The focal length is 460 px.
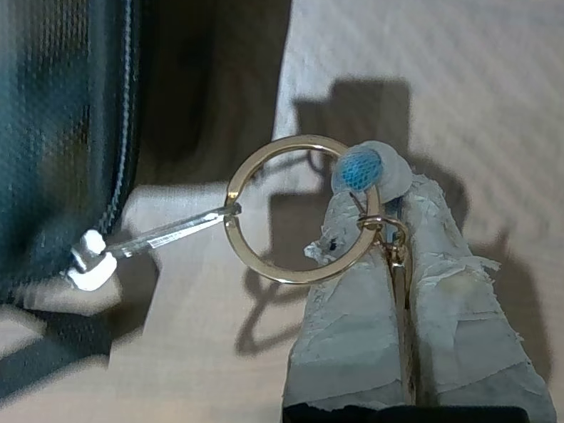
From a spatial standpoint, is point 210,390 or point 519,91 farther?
point 210,390

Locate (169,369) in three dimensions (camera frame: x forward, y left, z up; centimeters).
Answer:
(29.0, 6.6, -9.6)

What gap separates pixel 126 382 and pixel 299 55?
21.6 centimetres

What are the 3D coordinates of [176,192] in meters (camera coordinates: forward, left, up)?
(0.265, 0.056, 0.010)

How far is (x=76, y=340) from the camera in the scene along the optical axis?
11.00 inches

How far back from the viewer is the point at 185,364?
0.949 feet

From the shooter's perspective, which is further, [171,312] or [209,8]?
[171,312]

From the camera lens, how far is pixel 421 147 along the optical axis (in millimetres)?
259

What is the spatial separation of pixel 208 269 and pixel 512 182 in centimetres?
18.9

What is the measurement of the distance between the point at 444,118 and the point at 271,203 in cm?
11.1

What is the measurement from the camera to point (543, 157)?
0.262 meters

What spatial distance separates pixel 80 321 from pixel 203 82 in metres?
0.151

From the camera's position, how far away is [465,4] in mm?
238

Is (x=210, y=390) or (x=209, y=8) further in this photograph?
(x=210, y=390)

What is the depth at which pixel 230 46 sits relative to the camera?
0.813 ft

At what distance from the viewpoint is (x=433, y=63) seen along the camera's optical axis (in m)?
0.247

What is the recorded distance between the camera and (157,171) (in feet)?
0.857

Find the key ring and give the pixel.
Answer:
(297, 209)
